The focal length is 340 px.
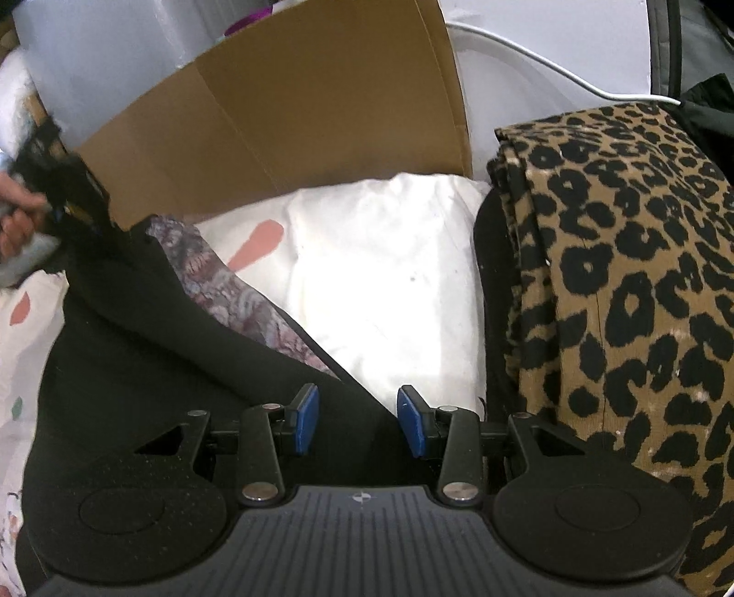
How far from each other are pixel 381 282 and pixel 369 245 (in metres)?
0.040

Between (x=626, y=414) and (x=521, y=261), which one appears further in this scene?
(x=521, y=261)

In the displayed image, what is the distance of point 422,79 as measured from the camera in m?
0.235

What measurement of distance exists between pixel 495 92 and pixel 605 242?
21.4 cm

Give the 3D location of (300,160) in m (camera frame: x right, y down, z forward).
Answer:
(-0.071, -0.166, 0.346)

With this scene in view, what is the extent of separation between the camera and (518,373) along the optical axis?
128 millimetres

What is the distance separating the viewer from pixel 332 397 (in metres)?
0.149

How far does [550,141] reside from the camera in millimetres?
163

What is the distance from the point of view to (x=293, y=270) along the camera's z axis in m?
0.266

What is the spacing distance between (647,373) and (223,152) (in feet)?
1.482

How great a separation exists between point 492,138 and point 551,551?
32.4cm

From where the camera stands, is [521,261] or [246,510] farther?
[521,261]

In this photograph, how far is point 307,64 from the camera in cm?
24.0

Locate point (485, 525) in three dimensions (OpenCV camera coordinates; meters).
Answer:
(0.021, 0.036, 0.047)

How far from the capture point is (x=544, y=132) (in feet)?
0.586

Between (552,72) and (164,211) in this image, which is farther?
(164,211)

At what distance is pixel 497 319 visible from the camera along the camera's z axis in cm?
16.6

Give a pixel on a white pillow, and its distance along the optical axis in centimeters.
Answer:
(390, 276), 23.3 centimeters

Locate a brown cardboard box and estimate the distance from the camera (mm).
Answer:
[298,115], 293 mm

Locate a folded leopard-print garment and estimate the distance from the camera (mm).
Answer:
[620, 299], 103 mm

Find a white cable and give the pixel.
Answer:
(528,51)
